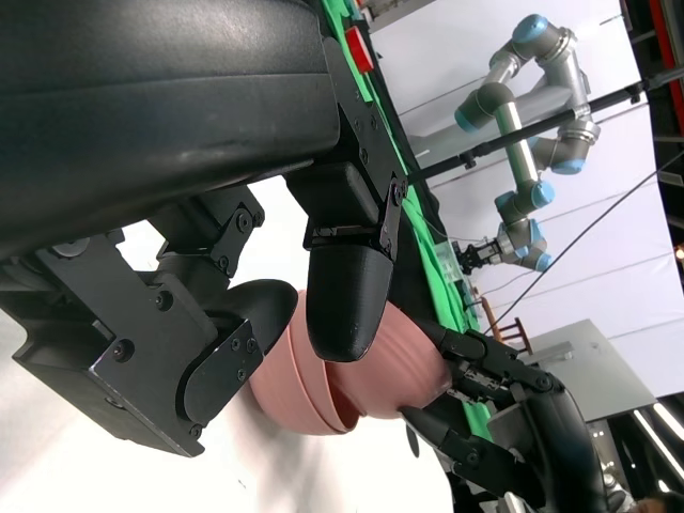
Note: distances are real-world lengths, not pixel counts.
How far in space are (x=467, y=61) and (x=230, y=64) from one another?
2.019 meters

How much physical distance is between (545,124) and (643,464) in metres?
4.298

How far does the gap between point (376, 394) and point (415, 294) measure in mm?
756

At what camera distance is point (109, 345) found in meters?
0.079

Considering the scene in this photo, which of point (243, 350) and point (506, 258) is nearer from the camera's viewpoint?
point (243, 350)

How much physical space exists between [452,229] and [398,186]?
1.954m

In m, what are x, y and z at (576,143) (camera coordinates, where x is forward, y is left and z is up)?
(1.698, -0.923, 0.455)

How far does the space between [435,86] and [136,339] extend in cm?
200.2

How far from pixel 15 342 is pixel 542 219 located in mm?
2223

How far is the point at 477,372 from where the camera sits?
28.7 cm

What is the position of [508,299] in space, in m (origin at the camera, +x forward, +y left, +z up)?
(2.141, -0.811, -0.220)

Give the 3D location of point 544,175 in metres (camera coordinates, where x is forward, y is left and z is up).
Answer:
(2.025, -0.944, 0.387)

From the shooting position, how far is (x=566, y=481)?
0.243 metres

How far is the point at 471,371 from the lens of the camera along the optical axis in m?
0.290

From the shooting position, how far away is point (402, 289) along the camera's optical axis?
1041 mm

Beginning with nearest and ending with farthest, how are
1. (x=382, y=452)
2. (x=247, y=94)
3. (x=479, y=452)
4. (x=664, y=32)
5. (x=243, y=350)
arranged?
(x=247, y=94), (x=243, y=350), (x=479, y=452), (x=382, y=452), (x=664, y=32)

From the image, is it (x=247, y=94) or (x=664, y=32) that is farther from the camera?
(x=664, y=32)

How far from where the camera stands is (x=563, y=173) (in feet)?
5.952

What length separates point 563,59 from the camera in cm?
160.0

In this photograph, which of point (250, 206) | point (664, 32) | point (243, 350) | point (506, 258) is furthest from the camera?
point (664, 32)

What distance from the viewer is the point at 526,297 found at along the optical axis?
2222 mm

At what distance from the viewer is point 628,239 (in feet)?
6.799

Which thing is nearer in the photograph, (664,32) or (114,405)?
(114,405)
